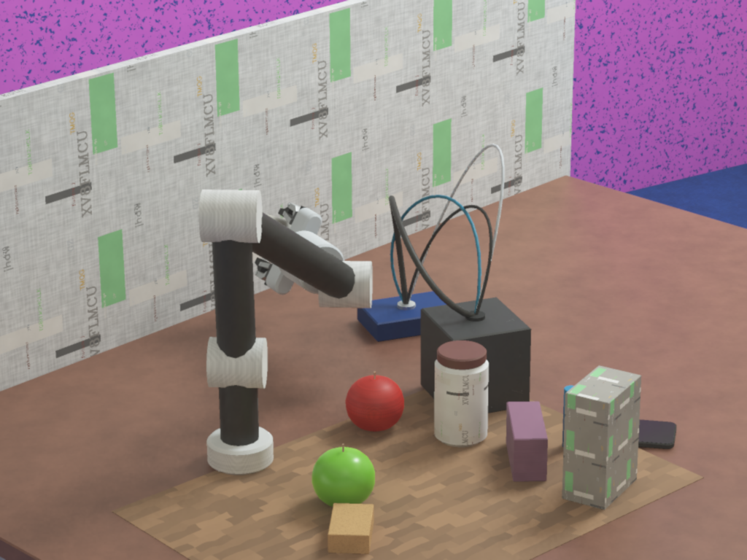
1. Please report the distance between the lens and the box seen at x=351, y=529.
2.62 meters
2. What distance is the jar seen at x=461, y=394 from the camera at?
2.84 meters
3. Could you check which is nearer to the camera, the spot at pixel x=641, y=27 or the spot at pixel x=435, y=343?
the spot at pixel x=435, y=343
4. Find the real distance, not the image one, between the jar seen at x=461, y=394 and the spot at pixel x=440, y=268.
0.65 meters
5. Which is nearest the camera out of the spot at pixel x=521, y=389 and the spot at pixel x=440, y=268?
the spot at pixel x=521, y=389
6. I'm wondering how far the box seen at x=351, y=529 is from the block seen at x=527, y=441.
0.28 meters
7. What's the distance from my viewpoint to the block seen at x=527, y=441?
2.76 meters
